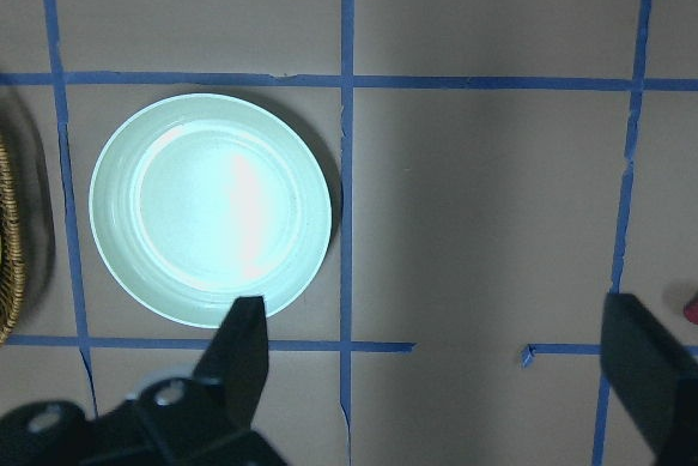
The plate near x=208, y=201 lies to the gripper's left.
The approach depth from the fingertips to the plate near x=208, y=201 is about 309 millimetres.
